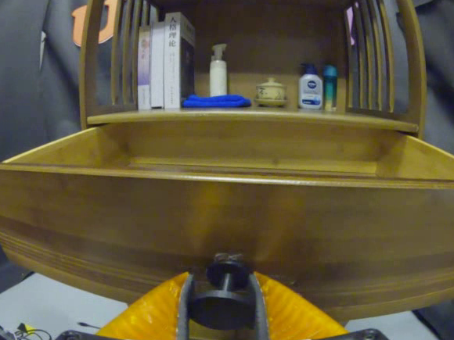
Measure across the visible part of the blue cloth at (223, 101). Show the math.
True size ≈ 15.1 cm
Edges: (183, 101), (250, 101)
Apparent size = 250 - 183 = 67 px
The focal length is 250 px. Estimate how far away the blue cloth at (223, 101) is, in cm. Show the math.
Distance from the camera = focal length · true size / apparent size = 250 · 15.1 / 67 = 56.3 cm
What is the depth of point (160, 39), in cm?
48.0
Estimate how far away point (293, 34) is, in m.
0.568
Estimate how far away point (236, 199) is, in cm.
12.7
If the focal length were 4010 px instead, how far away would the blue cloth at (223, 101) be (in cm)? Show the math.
Distance from the camera = focal length · true size / apparent size = 4010 · 15.1 / 67 = 903.7 cm
